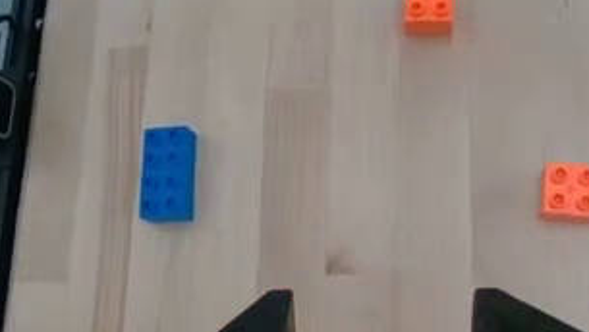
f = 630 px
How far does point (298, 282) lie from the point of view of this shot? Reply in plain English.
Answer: 16.2 in.
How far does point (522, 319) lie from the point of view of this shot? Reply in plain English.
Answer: 3.4 in.
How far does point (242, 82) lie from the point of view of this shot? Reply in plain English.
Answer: 18.2 in.
